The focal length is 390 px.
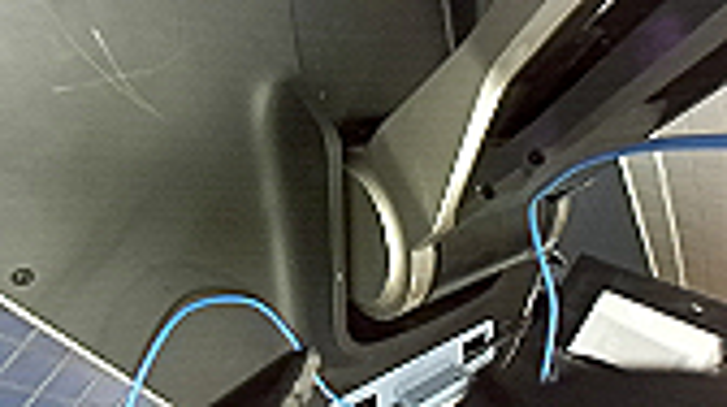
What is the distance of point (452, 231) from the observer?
9.80 inches

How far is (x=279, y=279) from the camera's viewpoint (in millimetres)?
289

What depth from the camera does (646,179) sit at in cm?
133.3

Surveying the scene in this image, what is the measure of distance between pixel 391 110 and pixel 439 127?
164 mm

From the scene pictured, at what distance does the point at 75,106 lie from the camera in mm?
211

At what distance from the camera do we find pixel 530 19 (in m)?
0.17

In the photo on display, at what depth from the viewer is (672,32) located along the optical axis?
0.14m

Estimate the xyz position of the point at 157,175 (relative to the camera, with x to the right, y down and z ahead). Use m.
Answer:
(-0.123, -0.024, 0.237)

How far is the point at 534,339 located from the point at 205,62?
38.05 inches

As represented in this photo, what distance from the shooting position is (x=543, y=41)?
0.560ft

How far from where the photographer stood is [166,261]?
0.808 ft

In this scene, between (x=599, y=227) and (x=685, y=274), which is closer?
(x=599, y=227)

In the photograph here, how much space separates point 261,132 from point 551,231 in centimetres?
23.9

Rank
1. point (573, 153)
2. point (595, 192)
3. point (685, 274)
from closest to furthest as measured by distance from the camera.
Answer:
point (573, 153) → point (595, 192) → point (685, 274)

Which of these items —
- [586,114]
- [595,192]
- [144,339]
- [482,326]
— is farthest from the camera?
[595,192]

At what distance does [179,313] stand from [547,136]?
22.5cm

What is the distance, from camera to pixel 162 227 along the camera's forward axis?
24.2 cm

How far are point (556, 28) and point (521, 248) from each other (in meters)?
0.18

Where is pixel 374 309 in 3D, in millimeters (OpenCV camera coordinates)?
(11, 68, 277)

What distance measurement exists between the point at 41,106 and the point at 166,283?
0.392 feet

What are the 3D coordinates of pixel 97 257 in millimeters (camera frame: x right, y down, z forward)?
(-152, 25, 225)

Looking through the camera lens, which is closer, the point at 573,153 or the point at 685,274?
the point at 573,153
